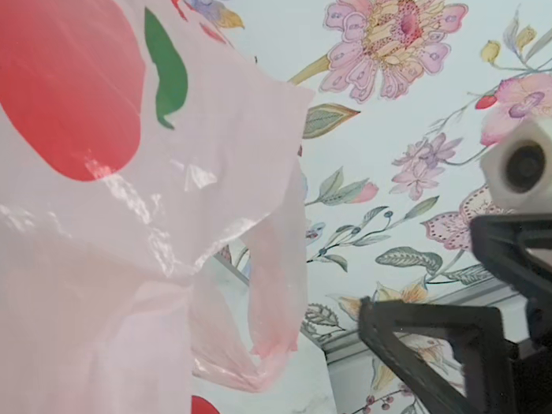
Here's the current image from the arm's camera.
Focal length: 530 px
Which sits further from the lens, the spot at pixel (310, 117) or the spot at pixel (260, 0)?
Answer: The spot at pixel (310, 117)
Determine whether the spot at pixel (353, 9) is located at a distance greater than 1400 mm from the camera. (yes/no)
Answer: No
Depth reading at the spot at pixel (464, 74)?
Answer: 645 mm
Depth check: is the spot at pixel (458, 117) in front of the spot at pixel (381, 8) from the camera's point of view? (yes/no)
Answer: No
Please tell me the depth of the spot at pixel (356, 161) as seen from the camera.
Answer: 706 mm
Please determine how far apart the spot at pixel (356, 161) and the spot at pixel (464, 74) are.
Answer: 141 mm
Calculate the distance from the spot at pixel (381, 8) to the spot at pixel (260, 0).
Answer: 118 mm
Measure the spot at pixel (353, 9) to the spot at pixel (310, 117), straight line.
Answer: 120 mm
